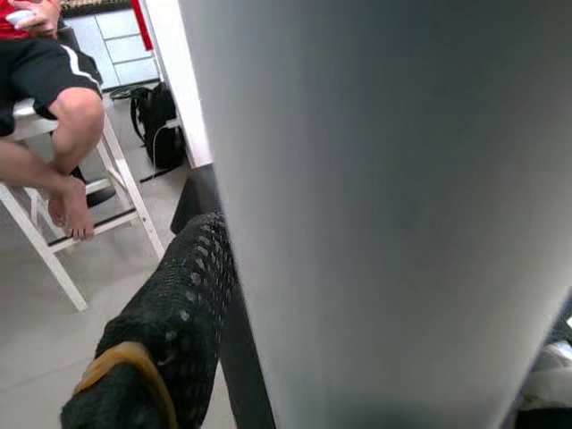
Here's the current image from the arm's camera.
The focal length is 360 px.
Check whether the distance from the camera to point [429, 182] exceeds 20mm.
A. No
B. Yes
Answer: B
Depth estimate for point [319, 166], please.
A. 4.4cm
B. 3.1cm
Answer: A
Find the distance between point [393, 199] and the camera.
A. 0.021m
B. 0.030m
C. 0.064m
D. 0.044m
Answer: D
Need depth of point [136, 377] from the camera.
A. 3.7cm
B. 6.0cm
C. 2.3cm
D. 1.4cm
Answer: B
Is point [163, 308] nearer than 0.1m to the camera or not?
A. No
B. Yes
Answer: B
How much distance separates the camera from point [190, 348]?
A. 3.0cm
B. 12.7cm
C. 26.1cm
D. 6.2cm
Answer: D
